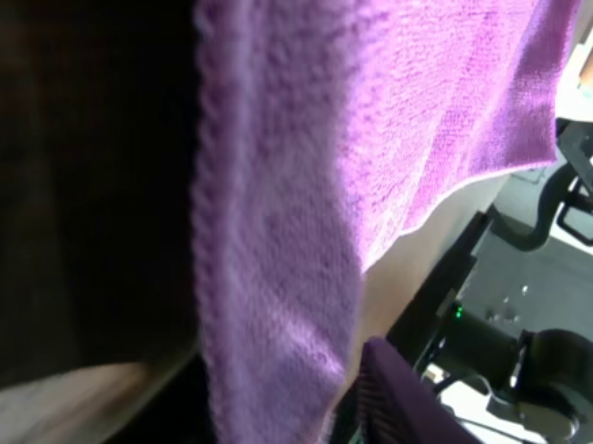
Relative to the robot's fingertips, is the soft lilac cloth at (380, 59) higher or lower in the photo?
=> higher
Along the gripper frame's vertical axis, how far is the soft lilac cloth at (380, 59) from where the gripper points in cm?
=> 5.9 cm up
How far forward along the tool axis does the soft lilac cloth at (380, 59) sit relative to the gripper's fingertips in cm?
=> 2.3 cm
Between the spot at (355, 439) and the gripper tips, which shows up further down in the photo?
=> the spot at (355, 439)
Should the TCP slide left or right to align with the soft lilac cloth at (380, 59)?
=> right
